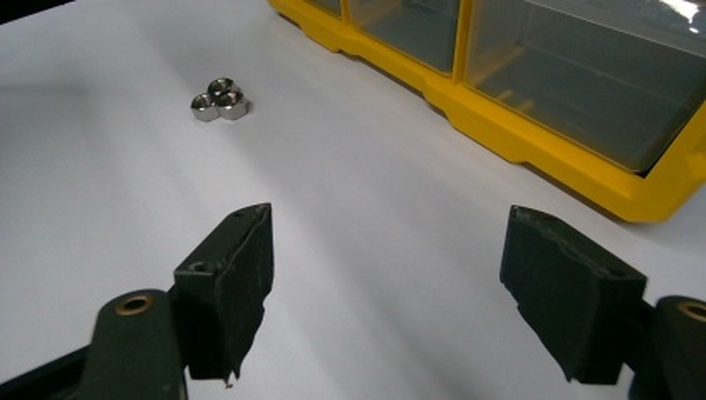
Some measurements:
> Where in the image can you see any nuts? If something is missing from the image, reply "skip".
(217, 99)
> What's the camera depth reading for point (310, 257)? Roughly is fine. Don't use digits.
Twenty centimetres.
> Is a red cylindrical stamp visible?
Nope.
> Range to point (433, 324)? Roughly is fine. Don't use digits.
Seventeen centimetres.
